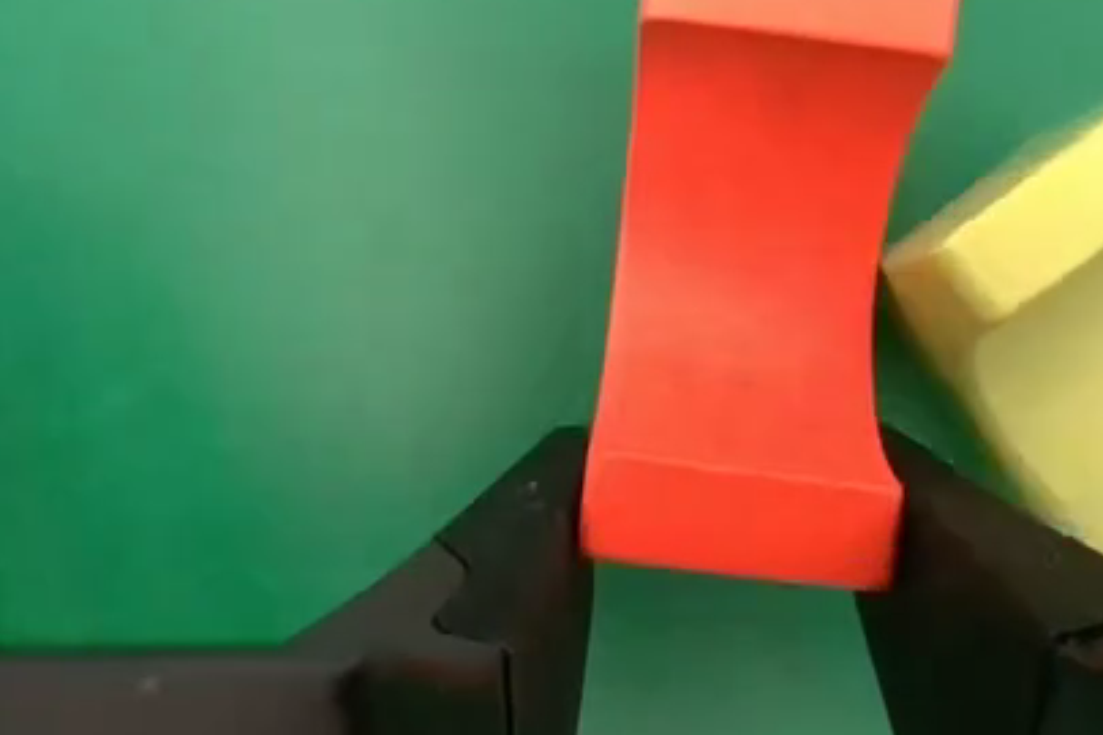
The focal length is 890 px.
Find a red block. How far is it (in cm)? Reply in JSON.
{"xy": [793, 17], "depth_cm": 8.2}
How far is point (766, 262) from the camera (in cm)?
9.3
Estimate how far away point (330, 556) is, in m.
0.115
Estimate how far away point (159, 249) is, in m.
0.117
